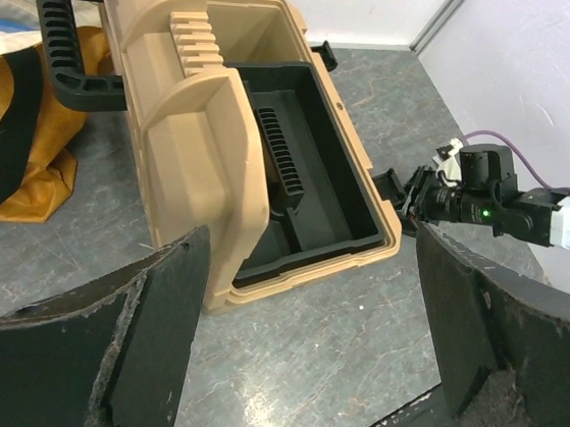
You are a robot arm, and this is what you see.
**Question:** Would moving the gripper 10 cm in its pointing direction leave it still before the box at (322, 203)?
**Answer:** yep

